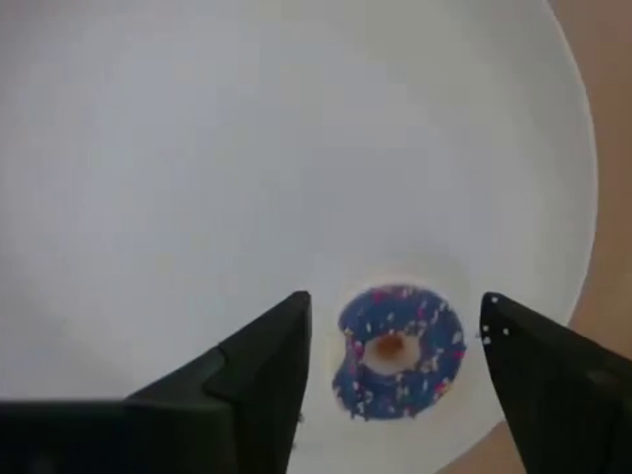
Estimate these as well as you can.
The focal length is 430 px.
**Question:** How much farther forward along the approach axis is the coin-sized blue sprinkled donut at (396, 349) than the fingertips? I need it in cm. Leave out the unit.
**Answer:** 2.2

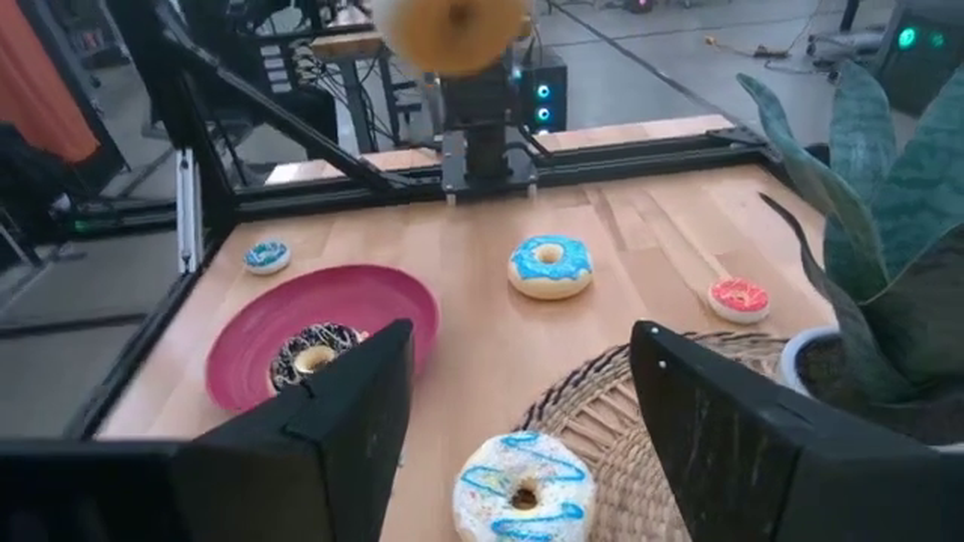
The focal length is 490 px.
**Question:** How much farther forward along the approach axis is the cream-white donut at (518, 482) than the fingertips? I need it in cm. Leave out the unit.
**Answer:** 13.2

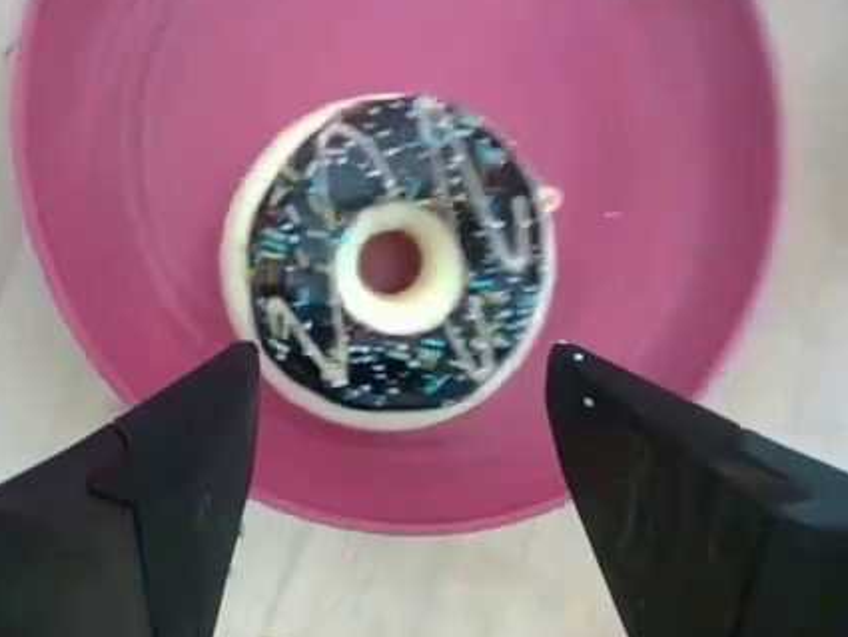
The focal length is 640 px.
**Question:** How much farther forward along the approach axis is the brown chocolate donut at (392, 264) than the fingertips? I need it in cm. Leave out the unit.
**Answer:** 5.5

